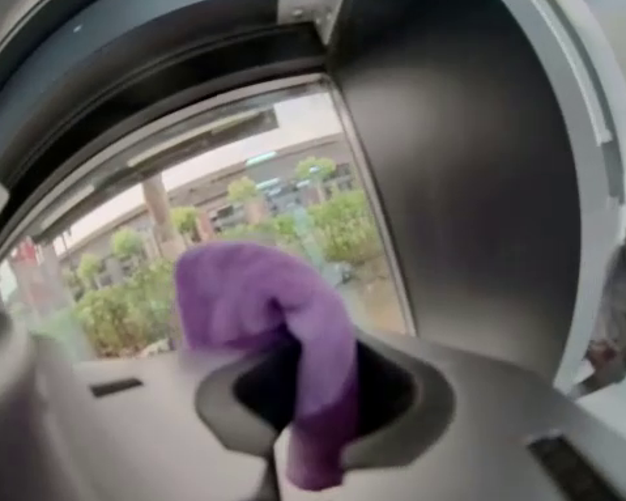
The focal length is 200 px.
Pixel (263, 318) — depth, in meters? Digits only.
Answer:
0.090
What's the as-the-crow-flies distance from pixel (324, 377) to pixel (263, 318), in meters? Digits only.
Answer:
0.038
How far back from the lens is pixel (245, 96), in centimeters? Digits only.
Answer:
11.6
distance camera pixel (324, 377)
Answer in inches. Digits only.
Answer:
3.1
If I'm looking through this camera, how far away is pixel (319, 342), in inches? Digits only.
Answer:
3.1
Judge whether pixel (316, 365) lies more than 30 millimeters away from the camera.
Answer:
Yes
